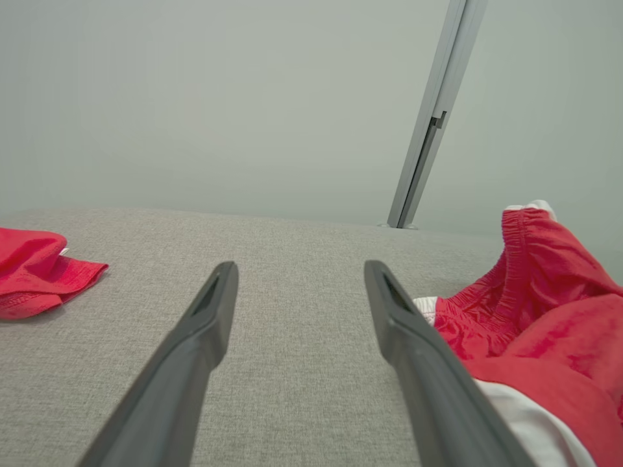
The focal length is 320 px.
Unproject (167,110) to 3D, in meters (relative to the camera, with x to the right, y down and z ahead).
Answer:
(-0.280, -0.239, 0.620)

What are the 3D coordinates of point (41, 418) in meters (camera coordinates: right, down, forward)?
(-0.150, 0.102, 0.163)

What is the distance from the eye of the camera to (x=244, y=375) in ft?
0.661

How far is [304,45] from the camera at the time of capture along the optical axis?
23.13 inches

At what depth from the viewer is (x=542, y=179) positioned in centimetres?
74.8

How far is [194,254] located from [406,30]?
0.558 metres

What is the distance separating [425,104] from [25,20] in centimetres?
74.4

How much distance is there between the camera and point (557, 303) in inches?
8.69

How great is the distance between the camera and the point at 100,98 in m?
0.600

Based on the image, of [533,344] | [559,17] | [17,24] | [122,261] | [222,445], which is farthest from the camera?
[559,17]

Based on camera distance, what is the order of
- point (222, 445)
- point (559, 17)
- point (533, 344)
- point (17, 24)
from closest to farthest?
point (222, 445)
point (533, 344)
point (17, 24)
point (559, 17)

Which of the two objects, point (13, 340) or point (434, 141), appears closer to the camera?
point (13, 340)

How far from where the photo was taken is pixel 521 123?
684mm

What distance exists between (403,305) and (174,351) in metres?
0.059

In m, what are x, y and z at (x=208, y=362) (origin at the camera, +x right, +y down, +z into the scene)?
(-0.025, 0.031, 0.075)

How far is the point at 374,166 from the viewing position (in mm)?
706

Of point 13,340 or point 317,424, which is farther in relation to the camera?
point 13,340

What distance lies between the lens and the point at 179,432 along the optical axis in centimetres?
5.8

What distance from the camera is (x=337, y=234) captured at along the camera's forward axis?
403 mm

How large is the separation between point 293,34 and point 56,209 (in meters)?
0.476

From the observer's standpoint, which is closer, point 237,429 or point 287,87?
point 237,429

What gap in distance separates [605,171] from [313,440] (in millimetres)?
943
